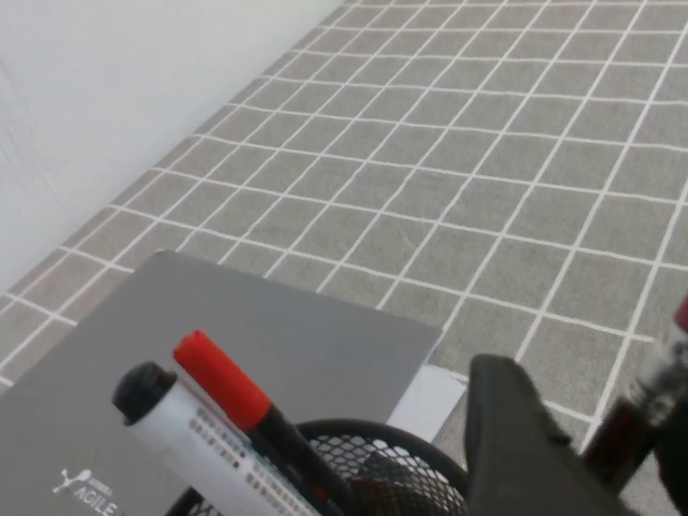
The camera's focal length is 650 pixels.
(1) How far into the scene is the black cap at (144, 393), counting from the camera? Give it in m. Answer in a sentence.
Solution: Relative to the camera, the black cap at (144, 393) sits at a depth of 0.149 m.
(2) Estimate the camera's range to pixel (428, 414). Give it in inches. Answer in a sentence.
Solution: In this image, the depth of pixel (428, 414) is roughly 11.2 in.
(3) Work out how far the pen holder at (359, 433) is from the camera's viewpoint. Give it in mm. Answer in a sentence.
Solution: The range from the camera to the pen holder at (359, 433) is 171 mm.
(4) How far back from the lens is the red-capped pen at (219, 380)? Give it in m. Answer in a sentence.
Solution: The red-capped pen at (219, 380) lies at roughly 0.154 m from the camera.
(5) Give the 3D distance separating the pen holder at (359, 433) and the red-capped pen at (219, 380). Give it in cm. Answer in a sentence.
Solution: The straight-line distance between the pen holder at (359, 433) and the red-capped pen at (219, 380) is 4.1 cm.
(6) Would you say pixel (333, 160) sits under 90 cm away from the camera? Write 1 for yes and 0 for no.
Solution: 1
